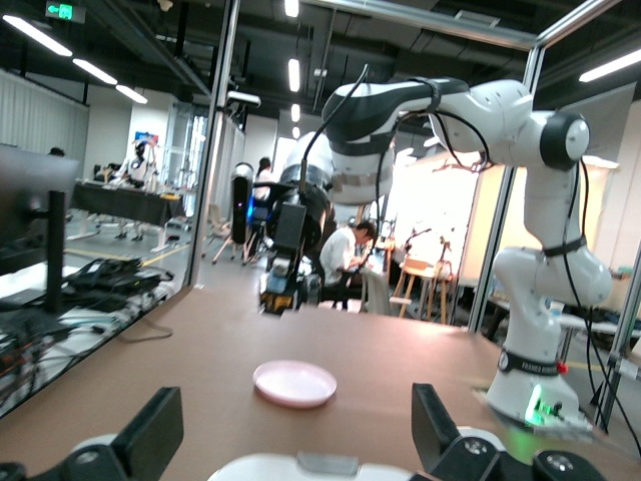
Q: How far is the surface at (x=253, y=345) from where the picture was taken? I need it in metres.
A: Roughly 1.072 m.
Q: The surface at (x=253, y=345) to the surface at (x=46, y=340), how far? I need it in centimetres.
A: Just about 47.7 cm.
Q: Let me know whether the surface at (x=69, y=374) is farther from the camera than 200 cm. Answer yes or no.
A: no
